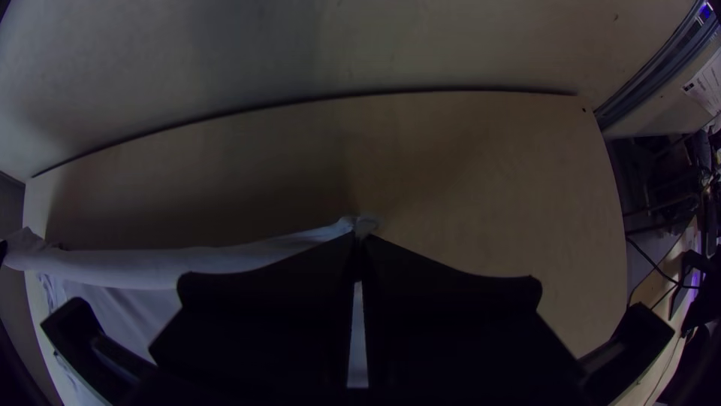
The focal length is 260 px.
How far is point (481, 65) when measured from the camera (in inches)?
8.17

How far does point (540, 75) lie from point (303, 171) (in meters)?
0.263

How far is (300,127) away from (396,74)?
97 millimetres

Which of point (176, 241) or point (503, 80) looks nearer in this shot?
point (176, 241)

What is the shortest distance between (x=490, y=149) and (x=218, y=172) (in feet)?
0.781

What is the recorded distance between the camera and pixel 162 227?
185 mm

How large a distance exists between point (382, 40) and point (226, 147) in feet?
0.523

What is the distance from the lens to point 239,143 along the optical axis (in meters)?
0.209

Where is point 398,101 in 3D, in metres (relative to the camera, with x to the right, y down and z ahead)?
(0.034, -0.062, 0.220)

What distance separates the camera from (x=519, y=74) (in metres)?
0.218

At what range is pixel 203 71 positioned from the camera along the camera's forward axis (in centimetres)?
17.9

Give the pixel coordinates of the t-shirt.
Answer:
[151, 267]

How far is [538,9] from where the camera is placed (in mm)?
136

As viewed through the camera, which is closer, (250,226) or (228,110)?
(250,226)

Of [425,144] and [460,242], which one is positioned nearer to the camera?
[460,242]

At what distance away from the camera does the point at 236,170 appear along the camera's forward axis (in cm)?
20.1

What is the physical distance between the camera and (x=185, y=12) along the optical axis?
12.0 cm

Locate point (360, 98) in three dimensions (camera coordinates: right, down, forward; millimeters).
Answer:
(1, -64, 221)
